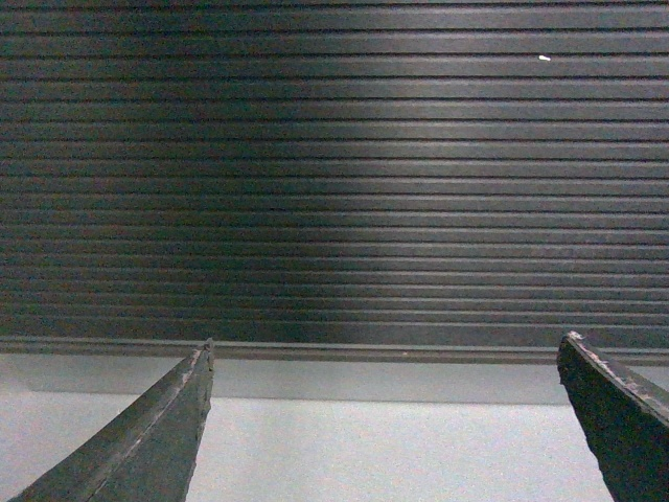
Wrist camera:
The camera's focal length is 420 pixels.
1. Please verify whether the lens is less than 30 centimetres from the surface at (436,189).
No.
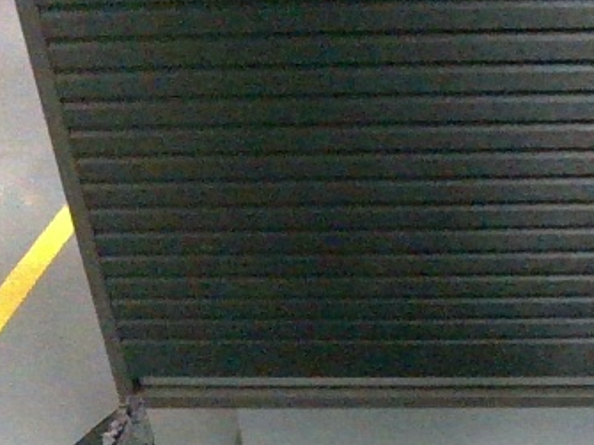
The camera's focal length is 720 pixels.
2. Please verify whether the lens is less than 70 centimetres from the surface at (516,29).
Yes.
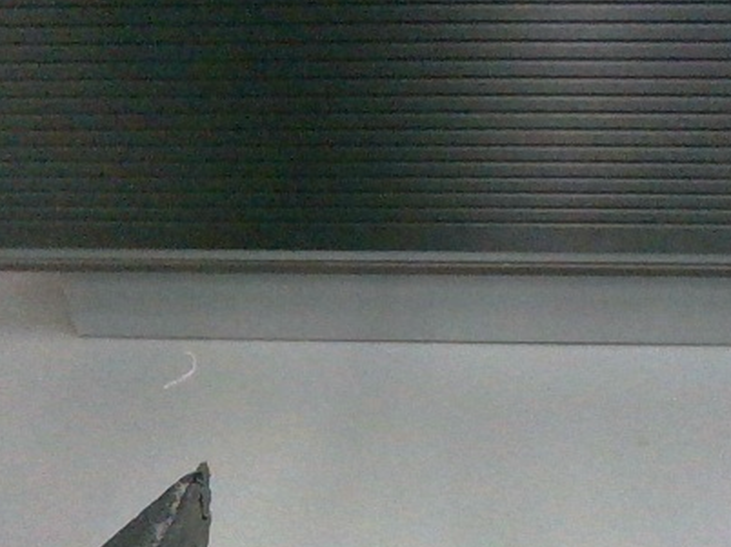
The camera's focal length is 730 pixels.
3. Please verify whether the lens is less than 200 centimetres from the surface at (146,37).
Yes.
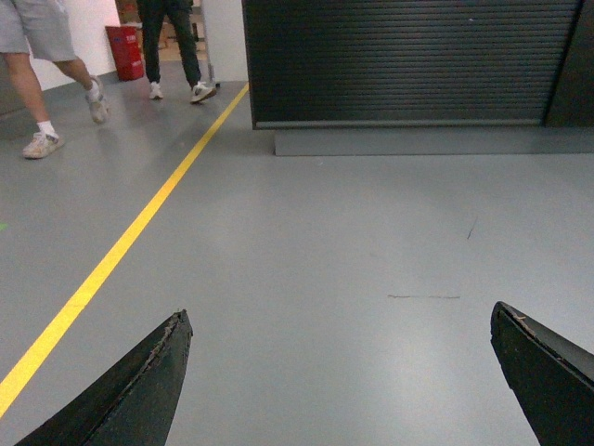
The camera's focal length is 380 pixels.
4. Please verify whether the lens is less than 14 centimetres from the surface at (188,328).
Yes.
